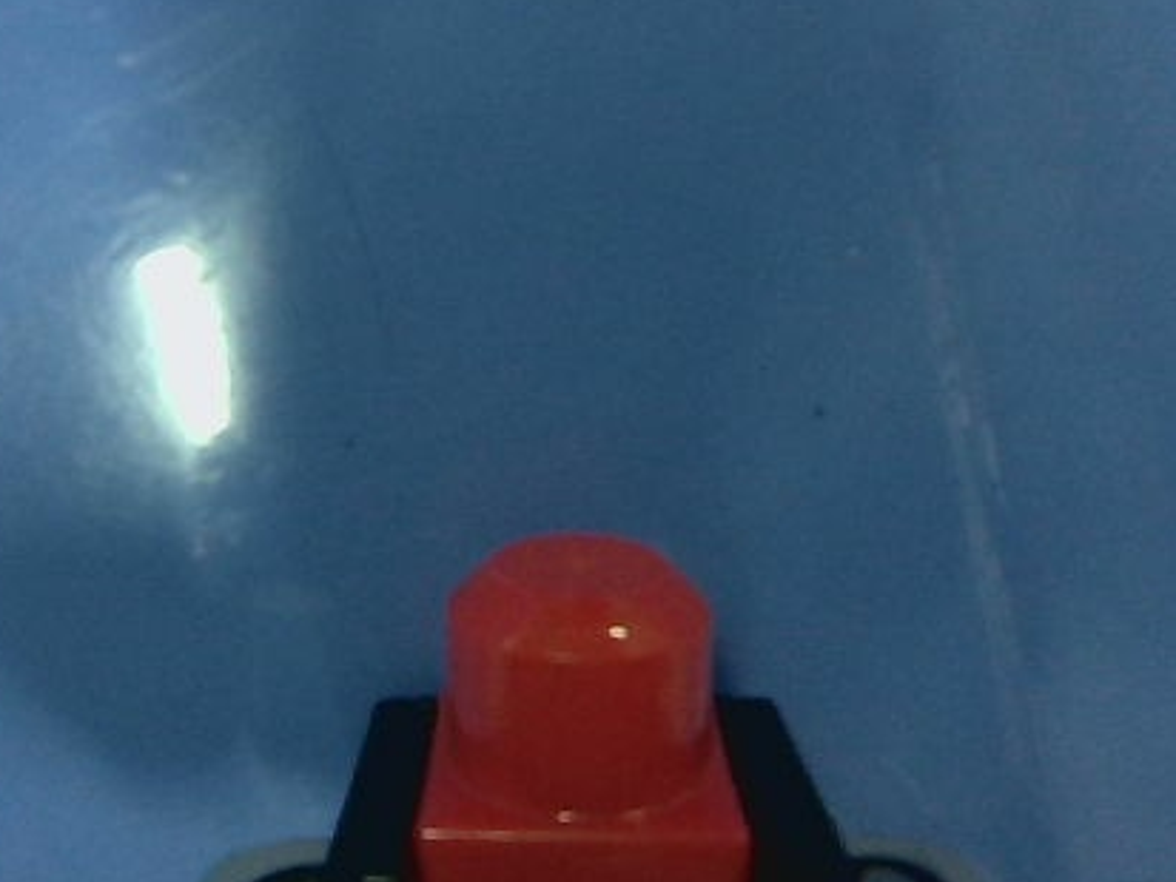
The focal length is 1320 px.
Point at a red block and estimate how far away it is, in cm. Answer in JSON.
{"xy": [582, 835], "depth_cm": 12.0}
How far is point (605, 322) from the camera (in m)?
0.149
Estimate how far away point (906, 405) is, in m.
0.154
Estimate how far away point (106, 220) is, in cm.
14.2
